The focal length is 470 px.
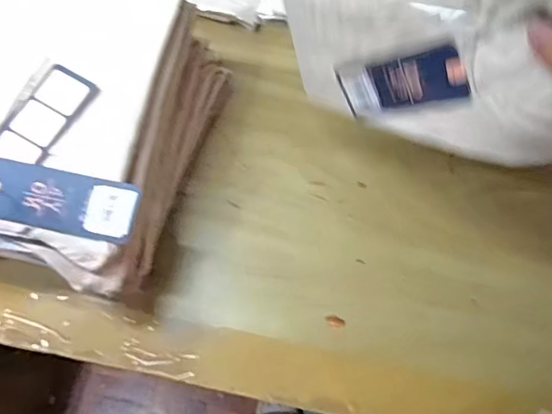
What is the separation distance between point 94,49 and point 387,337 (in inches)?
14.88

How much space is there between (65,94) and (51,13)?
8.6cm

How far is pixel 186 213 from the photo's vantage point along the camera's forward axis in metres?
0.505

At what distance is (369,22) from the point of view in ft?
1.076

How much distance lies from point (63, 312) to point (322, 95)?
0.313 m

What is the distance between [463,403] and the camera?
1.468 feet

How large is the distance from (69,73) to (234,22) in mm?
254

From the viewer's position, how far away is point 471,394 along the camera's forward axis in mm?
450

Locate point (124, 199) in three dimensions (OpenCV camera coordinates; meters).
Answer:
(-0.116, -0.009, 0.374)

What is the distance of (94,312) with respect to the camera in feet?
1.539

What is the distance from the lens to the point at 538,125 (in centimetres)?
28.5

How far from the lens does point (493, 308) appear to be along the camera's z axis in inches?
18.34

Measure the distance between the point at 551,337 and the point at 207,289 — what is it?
33.1cm

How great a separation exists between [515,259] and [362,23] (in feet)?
0.953

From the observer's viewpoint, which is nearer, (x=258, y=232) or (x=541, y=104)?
(x=541, y=104)

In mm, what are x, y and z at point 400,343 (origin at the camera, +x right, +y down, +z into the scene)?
(121, 126, 467)

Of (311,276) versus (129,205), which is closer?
(129,205)

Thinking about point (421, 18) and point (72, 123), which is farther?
point (72, 123)

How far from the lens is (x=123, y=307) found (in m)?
0.474

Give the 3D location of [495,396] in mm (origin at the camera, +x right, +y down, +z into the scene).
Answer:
(202, 169, 446)

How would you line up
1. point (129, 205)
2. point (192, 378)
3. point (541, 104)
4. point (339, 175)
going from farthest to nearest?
point (339, 175) → point (192, 378) → point (129, 205) → point (541, 104)

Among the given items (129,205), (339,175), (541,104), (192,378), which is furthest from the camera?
(339,175)

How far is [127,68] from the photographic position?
397mm
